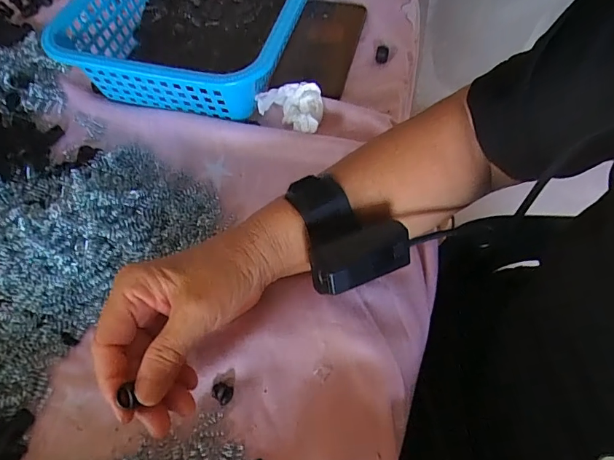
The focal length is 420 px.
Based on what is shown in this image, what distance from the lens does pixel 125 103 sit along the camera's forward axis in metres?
0.427

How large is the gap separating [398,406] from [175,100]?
326mm

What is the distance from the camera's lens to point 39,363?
292mm

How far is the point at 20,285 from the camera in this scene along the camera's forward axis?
0.307 metres

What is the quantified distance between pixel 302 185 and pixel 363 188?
0.045 meters

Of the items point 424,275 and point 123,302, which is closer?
point 123,302

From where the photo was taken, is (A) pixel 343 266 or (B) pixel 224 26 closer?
(A) pixel 343 266

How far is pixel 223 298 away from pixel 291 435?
106 mm

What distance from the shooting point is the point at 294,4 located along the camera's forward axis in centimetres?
39.2

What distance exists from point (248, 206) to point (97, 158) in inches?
5.83

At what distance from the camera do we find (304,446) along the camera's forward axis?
269 millimetres

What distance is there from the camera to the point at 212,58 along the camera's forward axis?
1.567ft

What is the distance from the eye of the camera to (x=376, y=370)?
281 millimetres

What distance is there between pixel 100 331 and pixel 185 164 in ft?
0.646

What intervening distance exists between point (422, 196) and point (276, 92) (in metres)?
0.182

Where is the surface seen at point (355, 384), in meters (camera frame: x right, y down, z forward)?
(0.032, 0.103, 0.281)

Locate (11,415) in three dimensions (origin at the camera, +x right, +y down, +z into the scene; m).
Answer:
(-0.201, 0.126, 0.273)

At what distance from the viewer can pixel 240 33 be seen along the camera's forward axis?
46.3 centimetres

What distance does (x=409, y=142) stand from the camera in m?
0.319

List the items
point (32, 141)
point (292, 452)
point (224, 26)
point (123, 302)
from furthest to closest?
point (224, 26), point (32, 141), point (292, 452), point (123, 302)

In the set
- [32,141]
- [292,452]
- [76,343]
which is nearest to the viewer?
[292,452]

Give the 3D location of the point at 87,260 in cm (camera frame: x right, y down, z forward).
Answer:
(-17.0, 2.4, 31.4)

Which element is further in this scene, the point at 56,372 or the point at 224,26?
the point at 224,26
